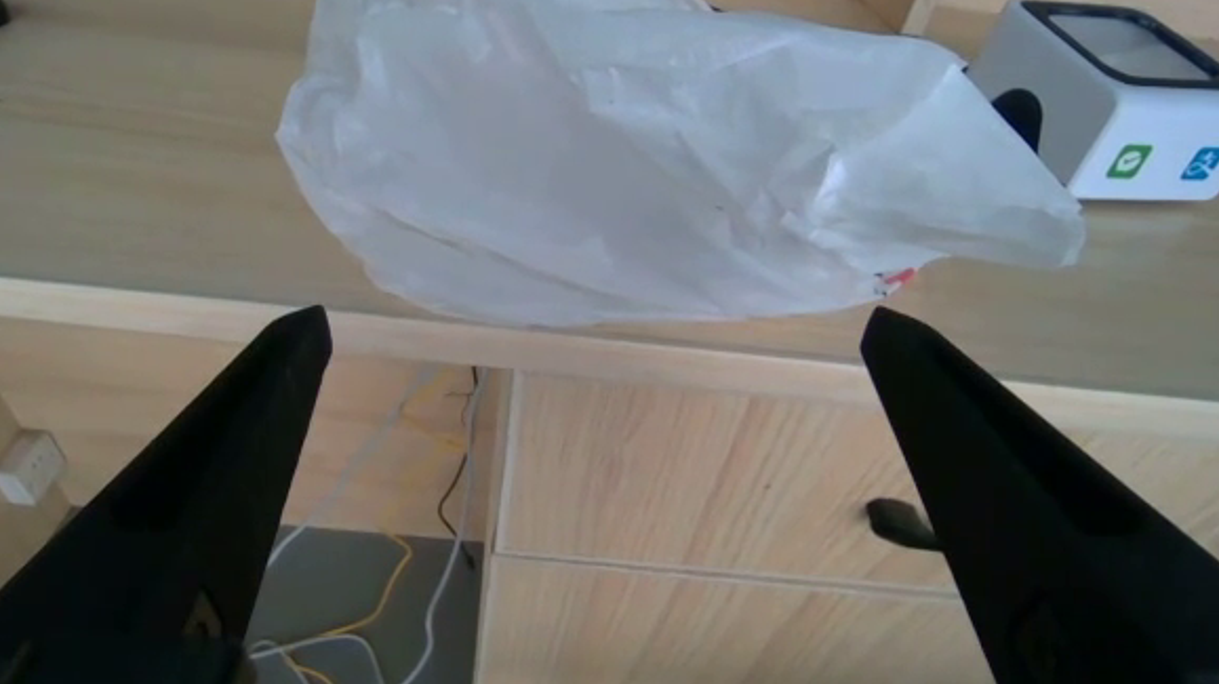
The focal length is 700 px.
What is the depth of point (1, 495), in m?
1.04
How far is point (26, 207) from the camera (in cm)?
27.5
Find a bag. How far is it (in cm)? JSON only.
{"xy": [807, 144], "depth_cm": 14.8}
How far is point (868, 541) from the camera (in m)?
0.35
